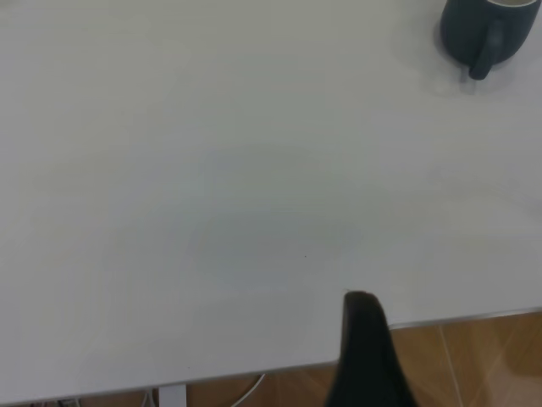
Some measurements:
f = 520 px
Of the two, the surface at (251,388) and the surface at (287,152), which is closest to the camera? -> surface at (287,152)
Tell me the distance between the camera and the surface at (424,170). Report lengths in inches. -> 19.8
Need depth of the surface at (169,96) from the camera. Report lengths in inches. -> 21.3
